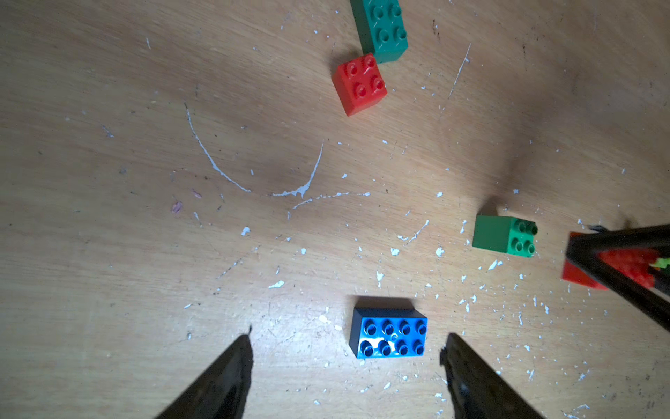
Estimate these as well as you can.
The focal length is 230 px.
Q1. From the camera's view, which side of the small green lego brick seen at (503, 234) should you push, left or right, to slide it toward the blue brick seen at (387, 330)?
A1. right

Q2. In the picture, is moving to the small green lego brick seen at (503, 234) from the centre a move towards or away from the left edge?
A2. away from

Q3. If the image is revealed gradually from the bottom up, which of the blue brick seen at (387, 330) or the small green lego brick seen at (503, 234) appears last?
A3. the small green lego brick

